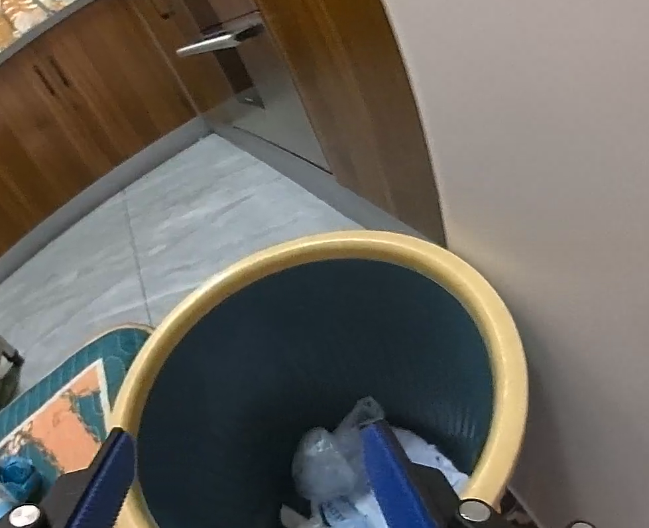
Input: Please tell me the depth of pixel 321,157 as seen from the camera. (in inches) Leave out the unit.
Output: 28
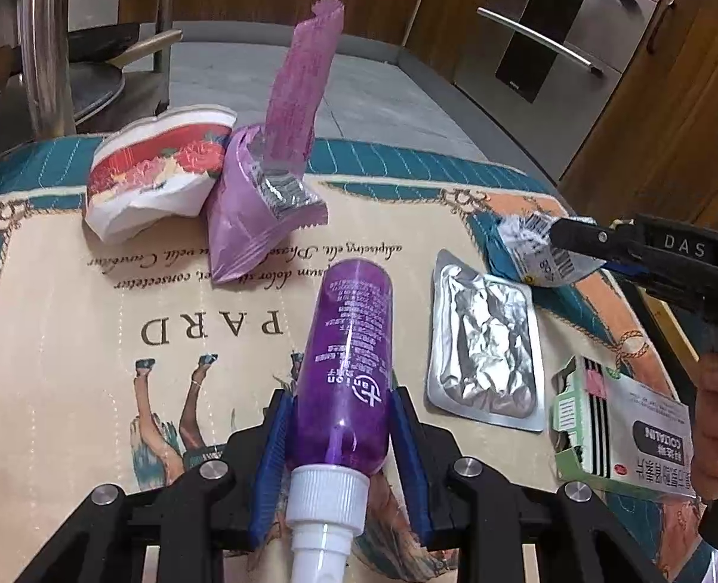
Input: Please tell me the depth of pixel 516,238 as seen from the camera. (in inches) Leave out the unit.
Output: 8
